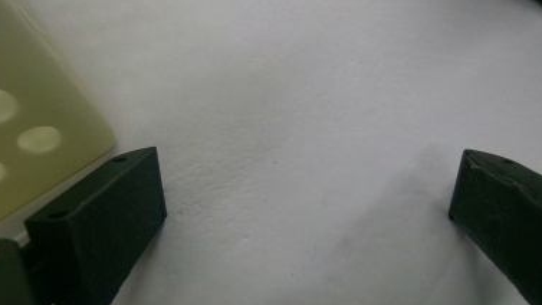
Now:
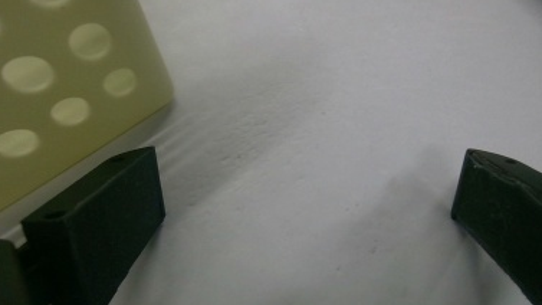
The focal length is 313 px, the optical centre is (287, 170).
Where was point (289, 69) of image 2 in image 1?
[242, 112]
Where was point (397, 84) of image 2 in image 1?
[357, 129]
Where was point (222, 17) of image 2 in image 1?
[175, 53]
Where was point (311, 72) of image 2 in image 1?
[265, 116]
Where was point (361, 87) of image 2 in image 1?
[318, 132]
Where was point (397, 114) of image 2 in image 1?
[354, 164]
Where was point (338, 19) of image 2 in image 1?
[299, 55]
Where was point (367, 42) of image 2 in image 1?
[328, 81]
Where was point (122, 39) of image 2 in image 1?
[33, 99]
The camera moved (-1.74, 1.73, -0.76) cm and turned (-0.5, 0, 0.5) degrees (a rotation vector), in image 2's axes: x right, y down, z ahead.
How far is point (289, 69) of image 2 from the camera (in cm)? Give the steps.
Same point in image 1: (242, 112)
Lens distortion: small
With the camera's turn undone = (242, 112) rotated by (0.5, 0, -0.5) degrees = (241, 110)
Shift in x = 241 - 289 = -48 px
Pixels from centre = 241 - 287 = -46 px
Depth = (focal length * move right - pixels from centre * move ahead) / shift = (313 * (-1.74) - (-46) * (-0.76)) / (-48) = (-544.62 - 34.96) / (-48) = -579.58 / (-48) = 12.1 cm
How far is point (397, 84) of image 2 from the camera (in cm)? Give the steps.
Same point in image 1: (357, 129)
Lens distortion: small
With the camera's turn undone = (357, 129) rotated by (0.5, 0, -0.5) degrees = (357, 126)
Shift in y = 126 - 84 = 42 px
Pixels from centre = 126 - 170 = -44 px
Depth = (focal length * move down - pixels from centre * move ahead) / shift = (313 * 1.73 - (-44) * (-0.76)) / 42 = (541.49 - 33.44) / 42 = 508.05 / 42 = 12.1 cm
